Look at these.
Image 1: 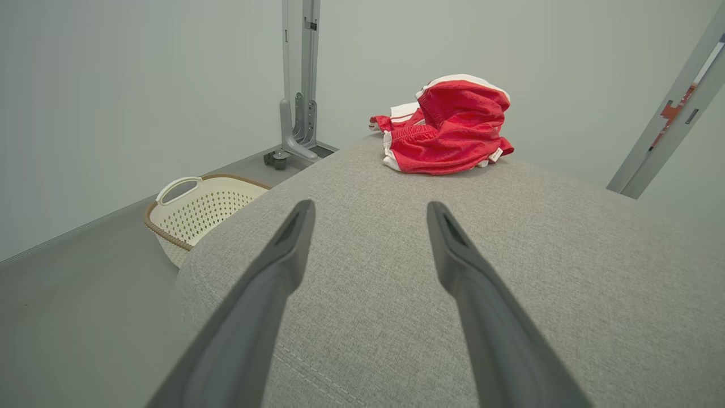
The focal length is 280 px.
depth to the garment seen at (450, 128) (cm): 38
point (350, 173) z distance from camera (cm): 39
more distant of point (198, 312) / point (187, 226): point (187, 226)
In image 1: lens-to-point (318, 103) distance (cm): 105
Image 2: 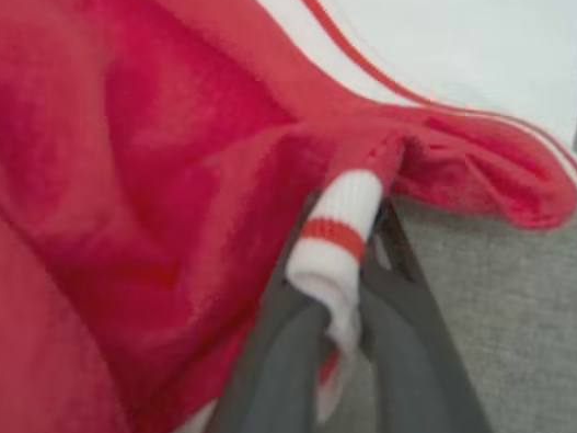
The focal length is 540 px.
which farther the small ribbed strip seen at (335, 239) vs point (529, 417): point (529, 417)
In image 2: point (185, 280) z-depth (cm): 11
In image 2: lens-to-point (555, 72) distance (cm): 13
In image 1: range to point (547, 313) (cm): 23
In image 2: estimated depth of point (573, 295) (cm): 12
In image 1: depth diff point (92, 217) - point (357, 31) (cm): -25
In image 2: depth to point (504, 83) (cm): 13
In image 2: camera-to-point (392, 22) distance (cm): 14
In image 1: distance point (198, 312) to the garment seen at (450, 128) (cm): 36
